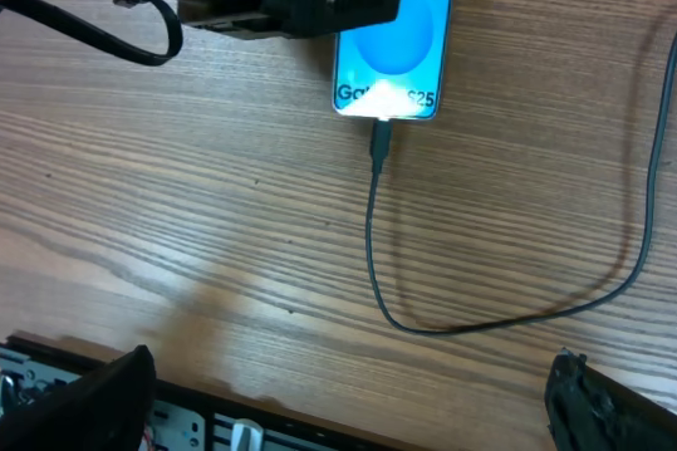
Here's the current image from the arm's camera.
Query: Checking alignment with the phone: does the arm go left or right?
Result: right
Query: The phone: still ahead of the fingertips after they advance 9 cm in the direction they face?
Result: Yes.
Query: how far up or down should you move the gripper, in its own frame, to line up on the phone? I need it in cm.
Result: 6.2 up
